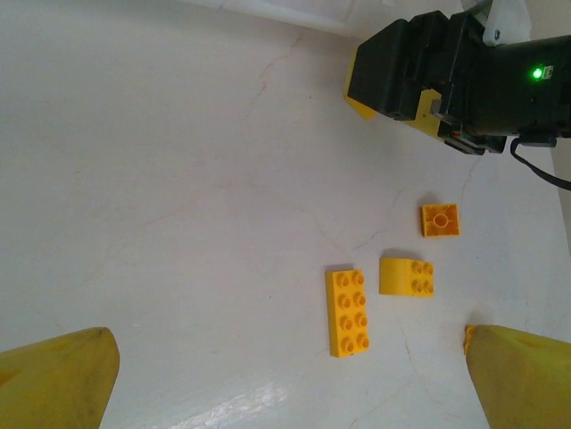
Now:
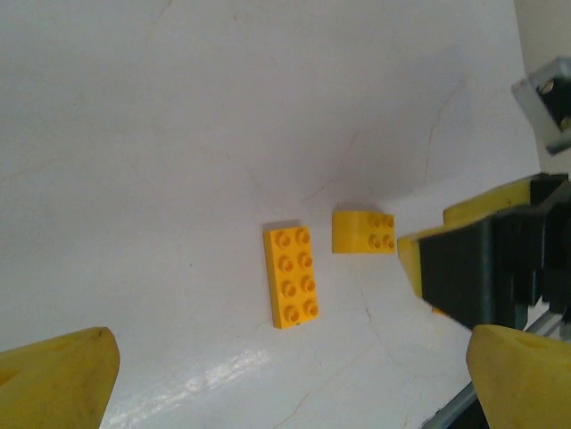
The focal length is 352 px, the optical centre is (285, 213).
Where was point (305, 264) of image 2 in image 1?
[359, 303]
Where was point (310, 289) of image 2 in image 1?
[362, 324]
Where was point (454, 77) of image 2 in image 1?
hidden
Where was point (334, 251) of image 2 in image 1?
[380, 292]
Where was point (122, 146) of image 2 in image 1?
[226, 199]
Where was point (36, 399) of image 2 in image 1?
on the gripper
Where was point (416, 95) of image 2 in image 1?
[451, 157]
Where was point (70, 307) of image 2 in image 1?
[184, 326]
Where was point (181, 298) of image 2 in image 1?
[262, 325]
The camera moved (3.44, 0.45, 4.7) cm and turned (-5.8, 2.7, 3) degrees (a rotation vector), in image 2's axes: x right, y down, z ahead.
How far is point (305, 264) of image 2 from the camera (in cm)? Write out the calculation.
Match in image 1: (359, 303)
Lens distortion: small
Corrected for the turn = (359, 303) rotated by (5.8, -2.7, -3) degrees = (344, 262)
Parallax in x = 344 - 305 = 39 px
Pixels from centre = 344 - 285 = 59 px
Depth = (focal length * move right - pixels from centre * move ahead) / parallax = (352 * 3.44 - 59 * 4.7) / 39 = (1210.88 - 277.3) / 39 = 933.58 / 39 = 23.9 cm
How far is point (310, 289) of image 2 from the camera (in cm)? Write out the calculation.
Match in image 1: (362, 324)
Lens distortion: small
Corrected for the turn = (362, 324) rotated by (5.8, -2.7, -3) degrees = (348, 282)
Parallax in x = 348 - 310 = 38 px
Pixels from centre = 348 - 285 = 63 px
Depth = (focal length * move right - pixels from centre * move ahead) / parallax = (352 * 3.44 - 63 * 4.7) / 38 = (1210.88 - 296.1) / 38 = 914.78 / 38 = 24.1 cm
